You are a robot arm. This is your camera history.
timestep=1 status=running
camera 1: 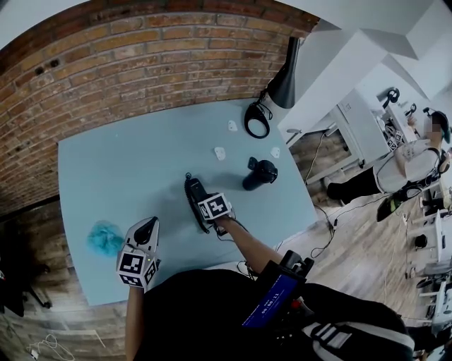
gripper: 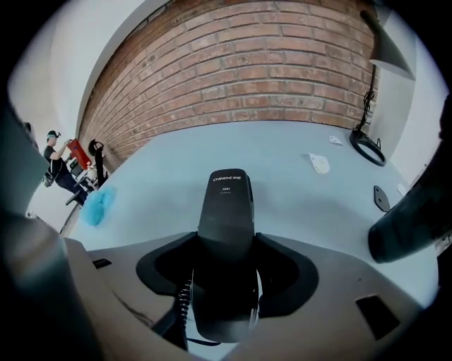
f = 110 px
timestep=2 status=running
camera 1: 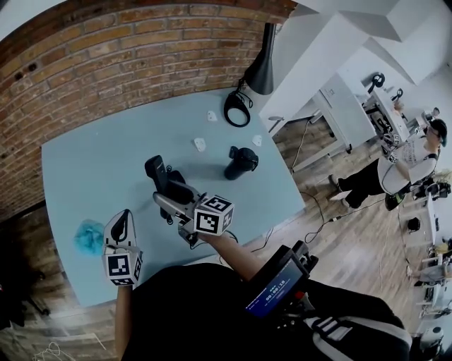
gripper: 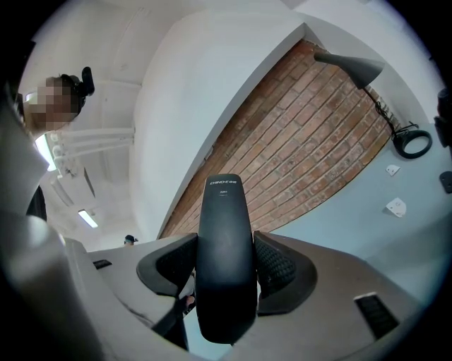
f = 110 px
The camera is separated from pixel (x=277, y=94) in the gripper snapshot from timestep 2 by 43.3 centimeters.
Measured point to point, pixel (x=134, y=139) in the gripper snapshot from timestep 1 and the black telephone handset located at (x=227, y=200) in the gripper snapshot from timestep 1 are 110.4 centimeters apart.
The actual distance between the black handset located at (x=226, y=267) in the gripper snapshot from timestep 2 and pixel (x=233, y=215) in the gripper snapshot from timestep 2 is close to 4.7 centimeters.
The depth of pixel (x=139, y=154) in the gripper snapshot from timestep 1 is 45.2 centimeters.
